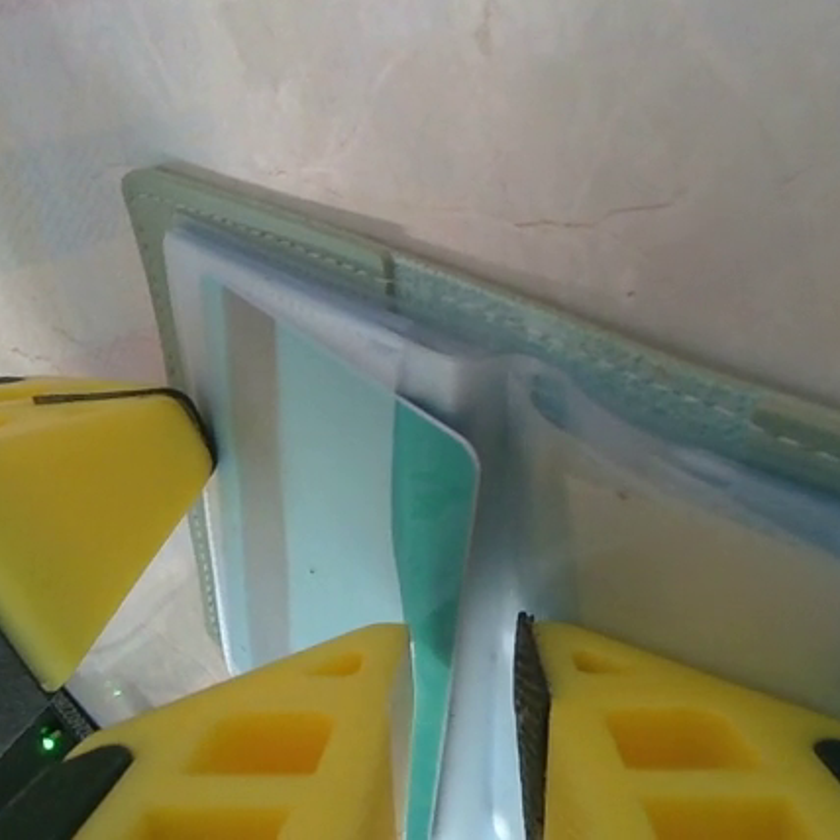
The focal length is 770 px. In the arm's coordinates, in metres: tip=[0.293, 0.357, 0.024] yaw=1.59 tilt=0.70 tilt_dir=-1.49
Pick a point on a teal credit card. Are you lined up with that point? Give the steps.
Teal credit card: at (350, 477)
Going straight down, the gripper lands at: (491, 637)
Offset right in the image ≈ -0.027 m
Offset up in the image ≈ 0.012 m
Image right, in the arm's axes = (cos(yaw), sin(yaw)) = (cos(1.59), sin(1.59)) = (-0.019, 1.000)
Image up, in the arm's axes = (-sin(yaw), cos(yaw)) = (-1.000, -0.019)
Move = offset right × image right + offset up × image up = -0.027 × (-0.019, 1.000) + 0.012 × (-1.000, -0.019) = (-0.011, -0.027) m
New position = tip + move = (0.293, 0.357) + (-0.011, -0.027) = (0.282, 0.330) m
Length of the move = √((-0.011)² + (-0.027)²) = 0.029 m
Lined up (within 0.02 m)? 0.029 ≥ 0.02, so no
